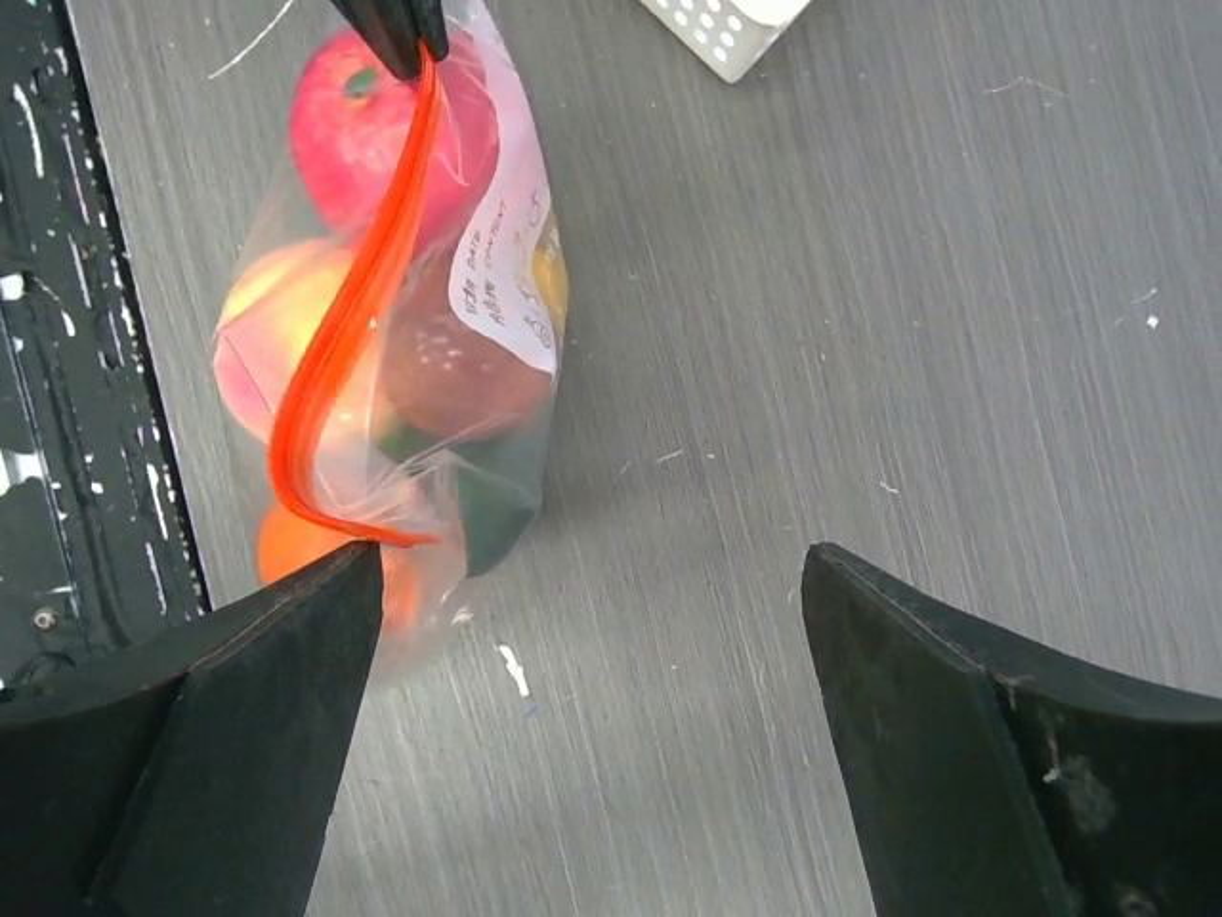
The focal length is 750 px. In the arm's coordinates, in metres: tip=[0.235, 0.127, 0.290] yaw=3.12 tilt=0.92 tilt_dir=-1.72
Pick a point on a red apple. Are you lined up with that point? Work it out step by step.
Red apple: pixel (451, 383)
Where the gripper would land if lowered straight down: (515, 516)
Error right in the image ≈ -0.030 m
Error up in the image ≈ 0.044 m
Image right, in the arm's axes = (cos(yaw), sin(yaw)) = (cos(3.12), sin(3.12)) = (-1.000, 0.022)
Image up, in the arm's axes = (-sin(yaw), cos(yaw)) = (-0.022, -1.000)
Move = error right · image right + error up · image up = -0.030 · (-1.000, 0.022) + 0.044 · (-0.022, -1.000) = (0.029, -0.045) m
Target = tip + move = (0.235, 0.127) + (0.029, -0.045) = (0.264, 0.082) m
Distance to move = √(0.029² + (-0.045)²) = 0.054 m
Lined up (within 0.02 m)? 0.054 ≥ 0.02, so no
